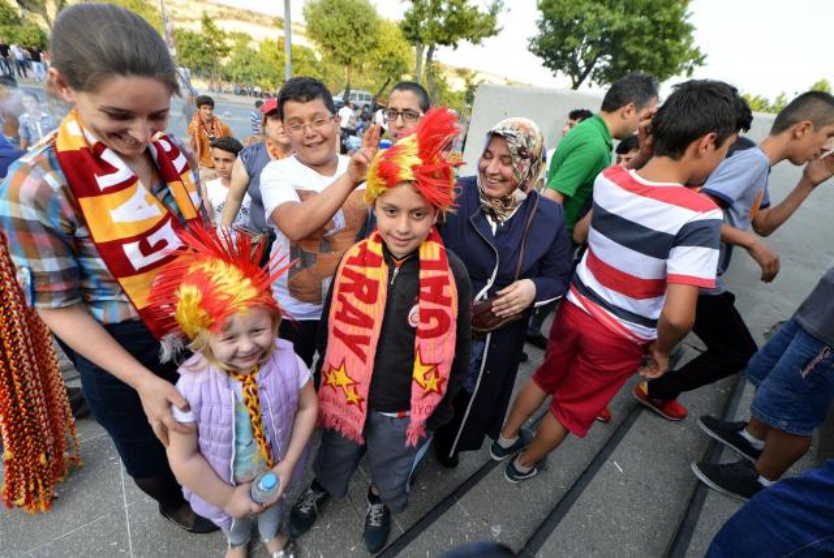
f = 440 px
the galatasaray scarf @ (128, 207)–the black sneaker @ (730, 477) distance: 2173mm
depth reading for the galatasaray scarf @ (128, 207): 932mm
farther from camera (the yellow feathered headband @ (211, 282) vs the black sneaker @ (730, 477)): the black sneaker
